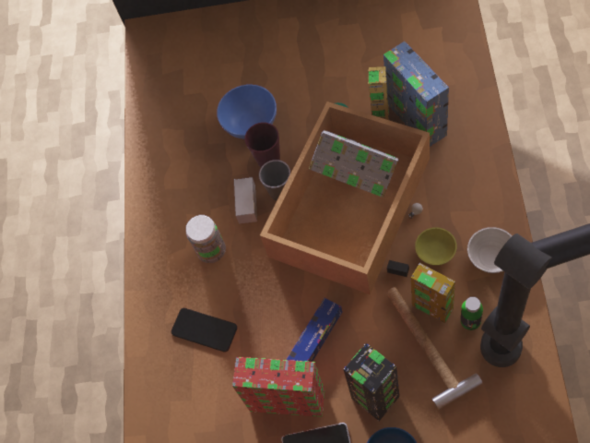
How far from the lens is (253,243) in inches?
84.33

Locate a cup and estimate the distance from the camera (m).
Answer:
(263, 141), 2.218 m

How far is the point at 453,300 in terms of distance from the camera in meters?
1.94

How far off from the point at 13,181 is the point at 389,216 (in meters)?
1.82

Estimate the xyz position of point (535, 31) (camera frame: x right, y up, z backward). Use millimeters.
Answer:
(885, 698, -3301)

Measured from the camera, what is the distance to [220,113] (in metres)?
2.26

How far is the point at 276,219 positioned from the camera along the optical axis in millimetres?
2044

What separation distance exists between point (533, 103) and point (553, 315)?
0.79 m

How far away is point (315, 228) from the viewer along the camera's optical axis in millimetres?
2134

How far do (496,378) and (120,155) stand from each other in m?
1.84

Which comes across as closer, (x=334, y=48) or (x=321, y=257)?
(x=321, y=257)

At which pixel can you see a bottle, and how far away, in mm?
(471, 314), 1905 mm

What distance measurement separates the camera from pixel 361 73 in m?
2.32

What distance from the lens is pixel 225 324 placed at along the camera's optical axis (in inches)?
80.73

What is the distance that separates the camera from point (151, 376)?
202.7 cm

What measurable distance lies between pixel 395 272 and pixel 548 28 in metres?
1.66

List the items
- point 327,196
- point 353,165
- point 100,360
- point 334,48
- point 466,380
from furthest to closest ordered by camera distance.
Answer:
point 100,360 > point 334,48 > point 327,196 > point 353,165 > point 466,380

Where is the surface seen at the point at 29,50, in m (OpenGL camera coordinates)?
(-1.060, 0.684, -3.581)

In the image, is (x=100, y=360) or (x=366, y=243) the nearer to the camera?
(x=366, y=243)
